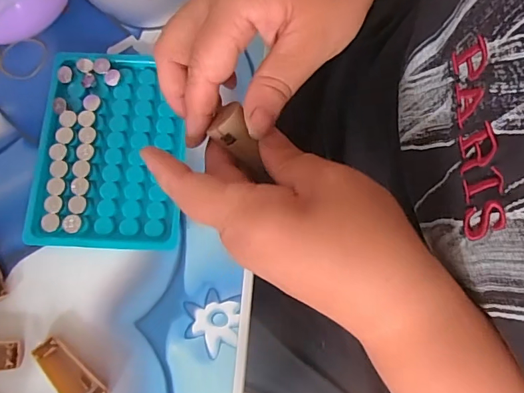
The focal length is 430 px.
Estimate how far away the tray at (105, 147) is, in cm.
28.0
